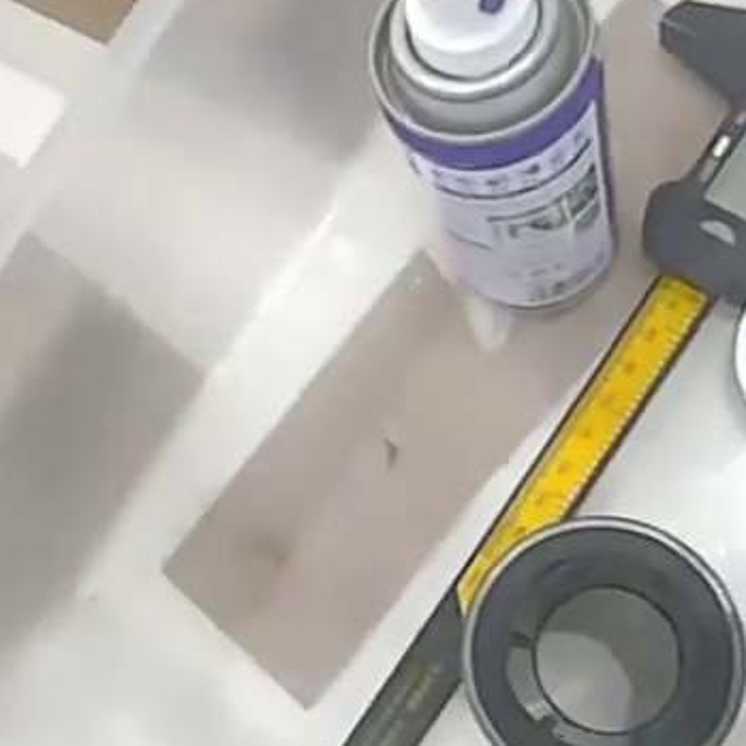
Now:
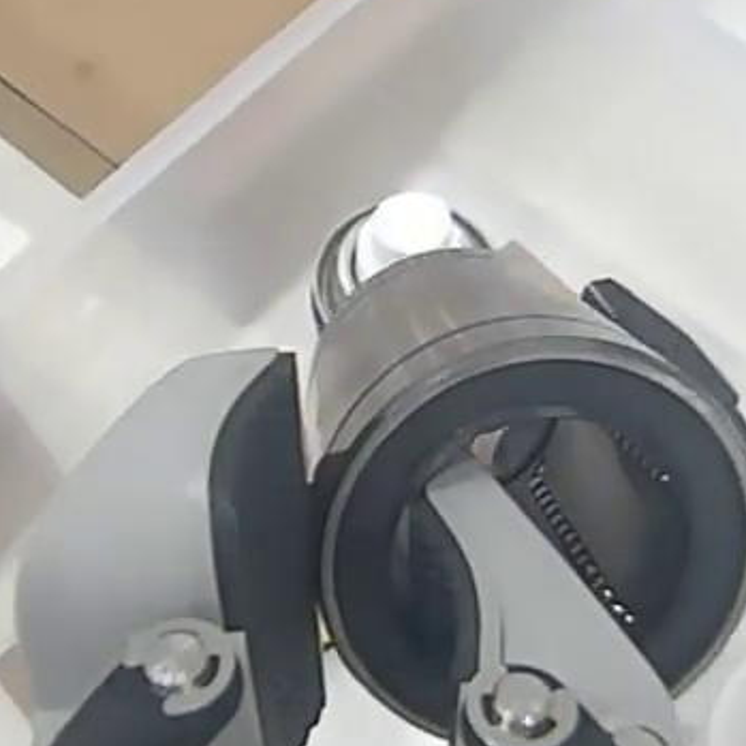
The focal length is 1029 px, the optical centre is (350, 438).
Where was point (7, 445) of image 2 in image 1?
[117, 336]
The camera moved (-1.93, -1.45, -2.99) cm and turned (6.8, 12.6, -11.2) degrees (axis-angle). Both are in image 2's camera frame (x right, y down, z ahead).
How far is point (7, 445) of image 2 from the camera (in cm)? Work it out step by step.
Match in image 1: (117, 336)
Lens distortion: small
Corrected for the turn = (117, 336) rotated by (-6.8, -12.6, 11.2) degrees = (-119, 386)
Shift in x = -119 - 7 = -126 px
Pixels from centre = -119 - 350 = -469 px
Depth = (focal length × move right - pixels from centre × move ahead) / shift = (1029 × (-1.93) - (-469) × (-2.99)) / (-126) = (-1985.97 - 1402.31) / (-126) = -3388.28 / (-126) = 26.9 cm
